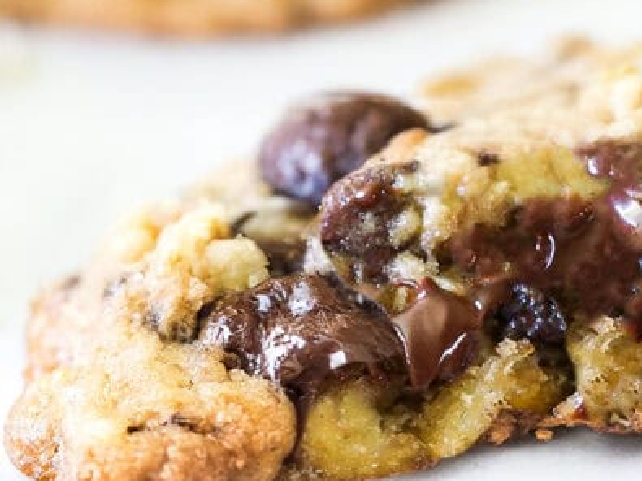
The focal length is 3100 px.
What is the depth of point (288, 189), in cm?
22.9
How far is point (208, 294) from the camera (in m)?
0.220
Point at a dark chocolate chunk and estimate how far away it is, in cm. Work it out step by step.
Position in the image: (304, 335)
Endpoints: (205, 320), (403, 350)
Size in pixels = sqrt((403 - 205)^2 + (350 - 320)^2) = 200 px
True size ≈ 1.4 cm
Distance = focal length * true size / size in pixels = 3100 * 1.4 / 200 = 21.7 cm
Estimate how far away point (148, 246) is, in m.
0.227
